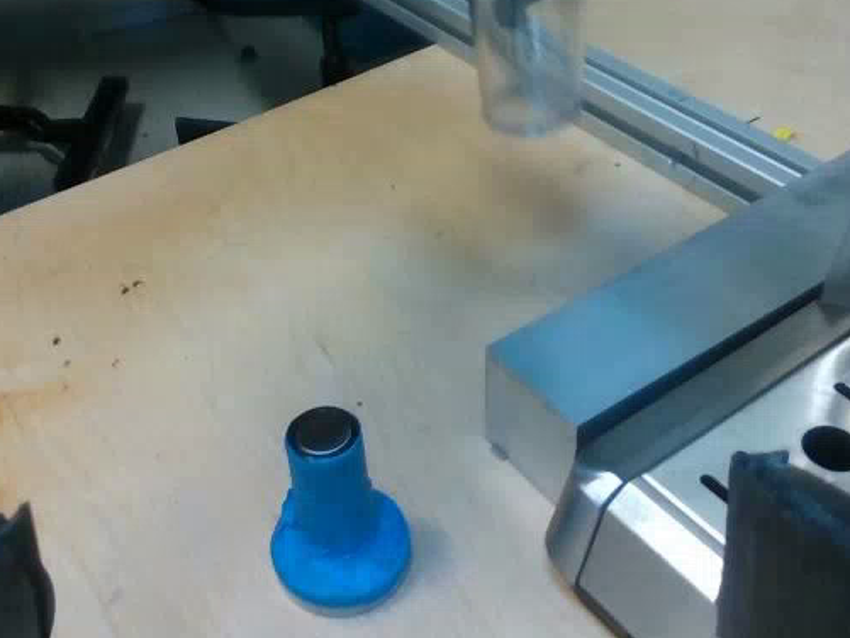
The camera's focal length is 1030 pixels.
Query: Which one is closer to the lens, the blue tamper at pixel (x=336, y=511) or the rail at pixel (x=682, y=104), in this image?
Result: Closer: the blue tamper
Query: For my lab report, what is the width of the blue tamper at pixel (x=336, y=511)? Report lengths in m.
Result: Approximately 0.043 metres.
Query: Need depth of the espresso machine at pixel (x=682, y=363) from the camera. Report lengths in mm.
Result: It's 371 millimetres away.
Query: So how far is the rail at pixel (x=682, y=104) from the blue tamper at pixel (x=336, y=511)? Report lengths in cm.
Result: Estimated: 31.0 centimetres.
